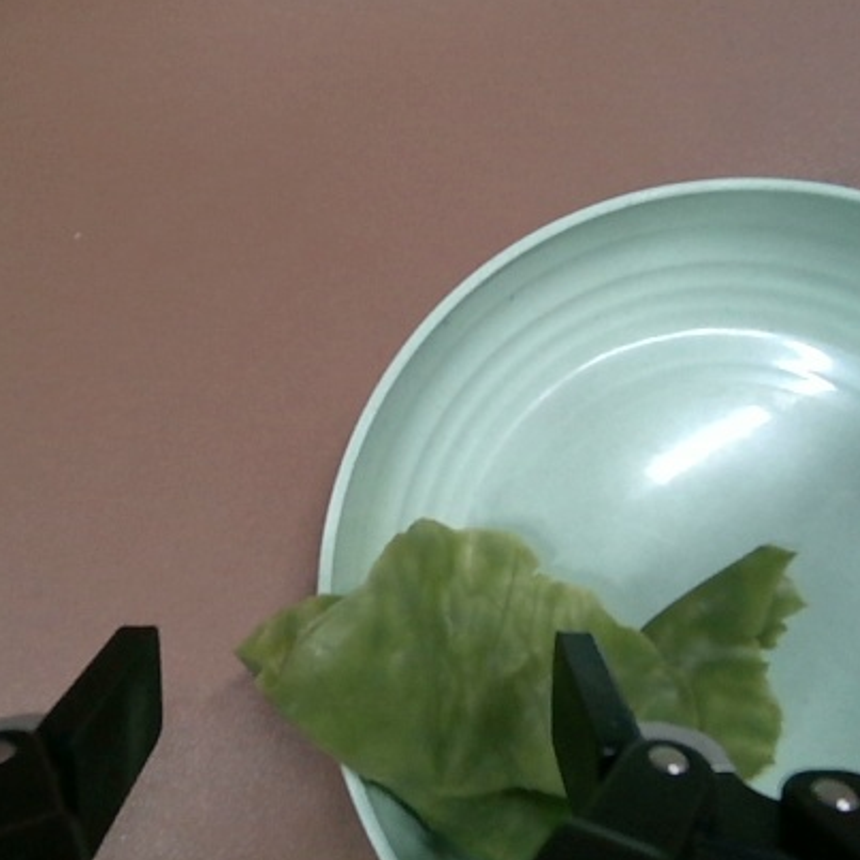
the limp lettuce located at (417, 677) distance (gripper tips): 1.3 centimeters.
